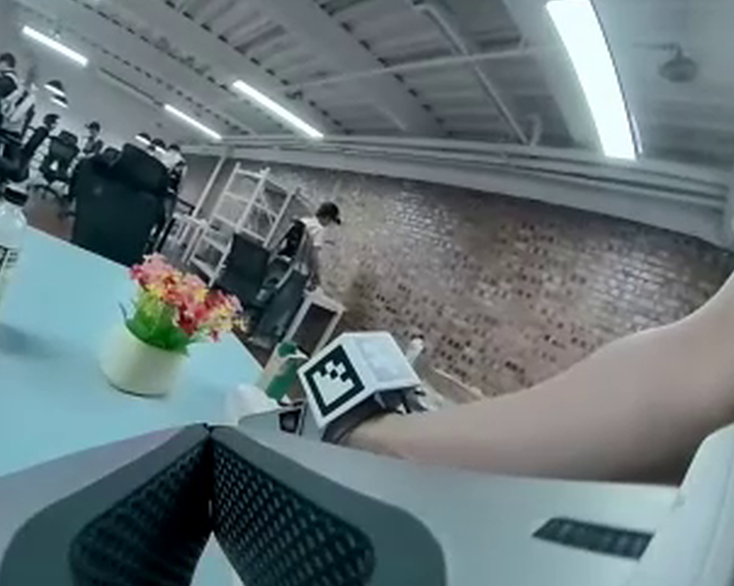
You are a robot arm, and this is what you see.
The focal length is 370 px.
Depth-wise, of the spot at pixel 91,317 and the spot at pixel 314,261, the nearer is the spot at pixel 91,317.
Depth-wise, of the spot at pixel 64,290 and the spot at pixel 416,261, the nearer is the spot at pixel 64,290.
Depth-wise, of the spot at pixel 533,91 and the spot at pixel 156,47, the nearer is the spot at pixel 533,91.
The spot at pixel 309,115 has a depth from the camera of 14.9 ft.
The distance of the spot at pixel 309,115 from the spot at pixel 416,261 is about 8.1 ft.
